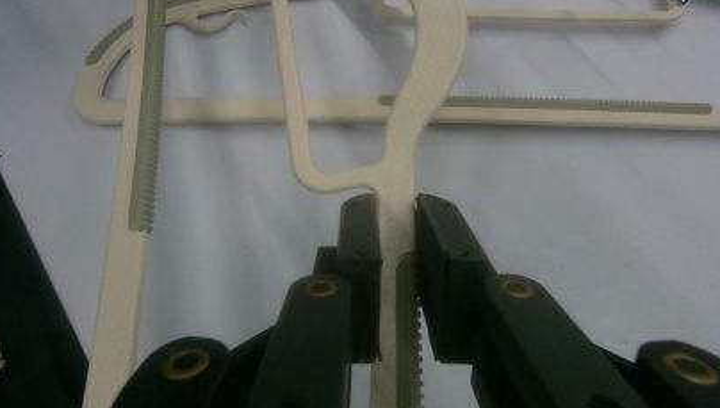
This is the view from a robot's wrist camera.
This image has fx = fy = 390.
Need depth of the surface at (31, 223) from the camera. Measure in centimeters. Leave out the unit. 15.6
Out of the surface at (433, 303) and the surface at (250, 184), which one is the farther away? surface at (250, 184)
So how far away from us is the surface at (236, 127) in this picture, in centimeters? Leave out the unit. 17.0
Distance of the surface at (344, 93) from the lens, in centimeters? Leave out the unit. 17.8
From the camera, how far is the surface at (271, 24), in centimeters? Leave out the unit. 18.8
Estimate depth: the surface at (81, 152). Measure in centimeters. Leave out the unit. 16.5
